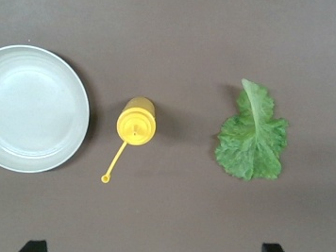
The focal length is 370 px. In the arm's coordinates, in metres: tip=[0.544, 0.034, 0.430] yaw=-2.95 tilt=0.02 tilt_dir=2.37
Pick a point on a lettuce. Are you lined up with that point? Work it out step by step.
Lettuce: at (252, 135)
Where the gripper would land: (168, 119)
Offset right in the picture ≈ 0.132 m
Offset up in the picture ≈ -0.025 m
Picture right, in the arm's axes = (cos(yaw), sin(yaw)) = (cos(-2.95), sin(-2.95)) = (-0.982, -0.190)
Picture up, in the arm's axes = (-sin(yaw), cos(yaw)) = (0.190, -0.982)
Move = offset right * picture right + offset up * picture up = 0.132 * (-0.982, -0.190) + (-0.025) * (0.190, -0.982) = (-0.134, -0.001) m
New position = tip + move = (0.544, 0.034) + (-0.134, -0.001) = (0.410, 0.033) m
Distance to move = sqrt((-0.134)^2 + (-0.001)^2) = 0.134 m
Lined up (within 0.02 m)? 0.134 >= 0.02, so no
